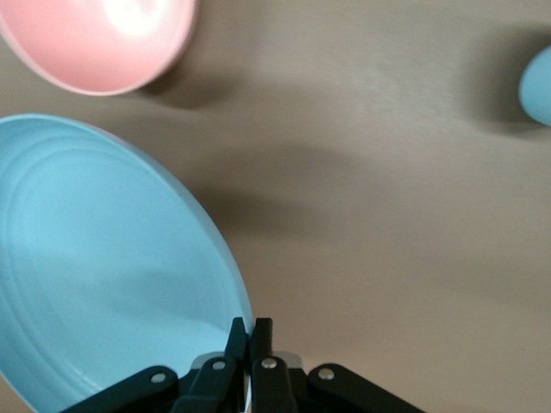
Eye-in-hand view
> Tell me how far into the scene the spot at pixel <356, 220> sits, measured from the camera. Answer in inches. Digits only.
11.5
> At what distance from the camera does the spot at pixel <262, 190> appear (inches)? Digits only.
11.5
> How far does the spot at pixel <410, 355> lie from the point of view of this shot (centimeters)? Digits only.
32.6
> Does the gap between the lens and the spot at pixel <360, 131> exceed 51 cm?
no
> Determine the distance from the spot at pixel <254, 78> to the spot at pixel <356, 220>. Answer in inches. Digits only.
5.6
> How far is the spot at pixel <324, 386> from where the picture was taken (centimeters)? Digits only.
10.2
